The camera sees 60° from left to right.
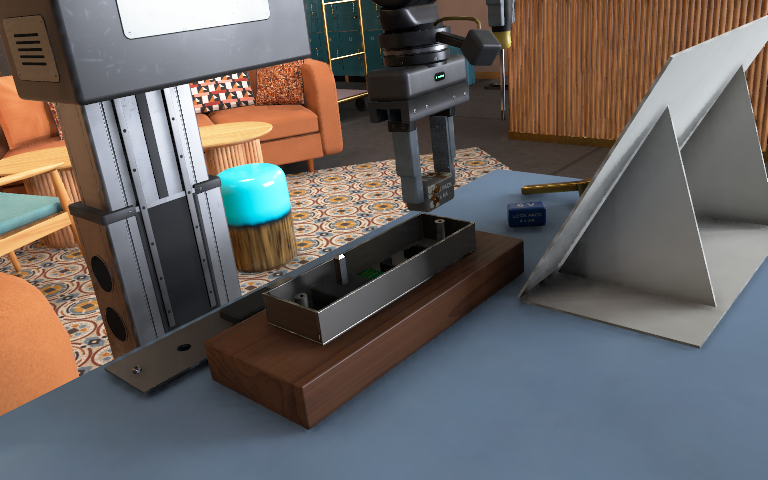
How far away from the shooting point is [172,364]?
2.186 ft

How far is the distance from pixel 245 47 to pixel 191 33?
82mm

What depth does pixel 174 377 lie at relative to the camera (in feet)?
2.123

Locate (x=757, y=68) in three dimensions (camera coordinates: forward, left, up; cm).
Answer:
(363.5, -205.6, 94.4)

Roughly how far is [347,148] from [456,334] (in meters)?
4.467

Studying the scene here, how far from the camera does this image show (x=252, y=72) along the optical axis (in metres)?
4.775

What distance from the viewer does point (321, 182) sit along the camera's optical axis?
426.3 cm

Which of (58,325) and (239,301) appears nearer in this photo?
(239,301)

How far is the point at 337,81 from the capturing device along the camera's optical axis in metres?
8.503

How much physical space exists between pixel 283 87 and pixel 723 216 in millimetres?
3913

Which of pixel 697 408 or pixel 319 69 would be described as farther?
pixel 319 69

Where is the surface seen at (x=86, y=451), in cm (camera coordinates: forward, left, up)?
(56.2, 25.3, -18.0)

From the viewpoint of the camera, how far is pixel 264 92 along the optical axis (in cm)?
455.9

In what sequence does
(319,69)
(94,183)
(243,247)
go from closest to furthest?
(94,183), (243,247), (319,69)

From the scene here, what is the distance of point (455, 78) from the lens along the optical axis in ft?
2.146

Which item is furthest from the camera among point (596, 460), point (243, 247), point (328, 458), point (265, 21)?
point (243, 247)

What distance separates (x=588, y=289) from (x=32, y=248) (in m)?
3.600

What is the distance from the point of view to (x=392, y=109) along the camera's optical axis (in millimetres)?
614

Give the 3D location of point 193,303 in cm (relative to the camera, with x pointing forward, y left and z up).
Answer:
(111.7, 32.2, -10.7)

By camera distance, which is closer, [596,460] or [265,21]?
[596,460]

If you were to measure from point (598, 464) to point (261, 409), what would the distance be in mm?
289

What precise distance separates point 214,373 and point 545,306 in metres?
0.351

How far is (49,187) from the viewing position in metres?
3.439
